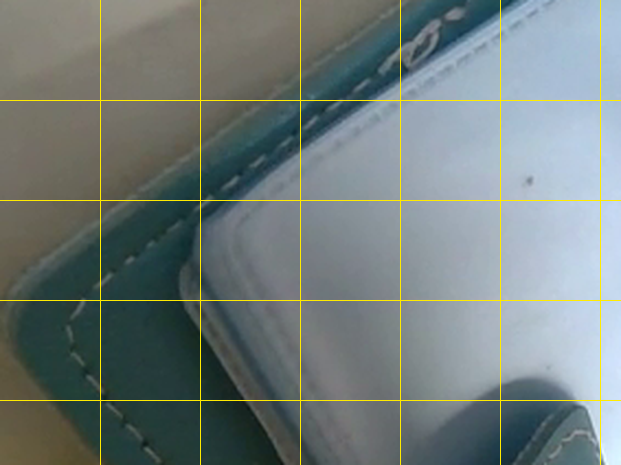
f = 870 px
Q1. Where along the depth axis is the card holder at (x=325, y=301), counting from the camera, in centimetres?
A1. 7.5 cm.

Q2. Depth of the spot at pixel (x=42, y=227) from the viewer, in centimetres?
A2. 7.5 cm.

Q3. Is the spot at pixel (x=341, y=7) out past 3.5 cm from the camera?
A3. Yep.

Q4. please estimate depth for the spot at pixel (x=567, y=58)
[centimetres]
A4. 8.5 cm.

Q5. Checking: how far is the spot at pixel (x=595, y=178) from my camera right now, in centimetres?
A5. 9.0 cm.

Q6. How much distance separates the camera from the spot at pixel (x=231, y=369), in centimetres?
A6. 7.3 cm.

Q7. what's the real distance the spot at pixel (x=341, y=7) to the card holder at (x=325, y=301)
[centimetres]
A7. 2.9 cm.

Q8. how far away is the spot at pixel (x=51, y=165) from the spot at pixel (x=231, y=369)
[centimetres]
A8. 2.3 cm.

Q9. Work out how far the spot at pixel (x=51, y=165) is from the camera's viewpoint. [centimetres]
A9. 7.4 cm.

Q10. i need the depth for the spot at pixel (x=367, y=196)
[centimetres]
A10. 7.6 cm.

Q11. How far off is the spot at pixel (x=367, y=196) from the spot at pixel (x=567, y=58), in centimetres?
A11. 2.6 cm.

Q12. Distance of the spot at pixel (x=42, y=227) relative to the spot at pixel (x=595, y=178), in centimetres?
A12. 5.5 cm.

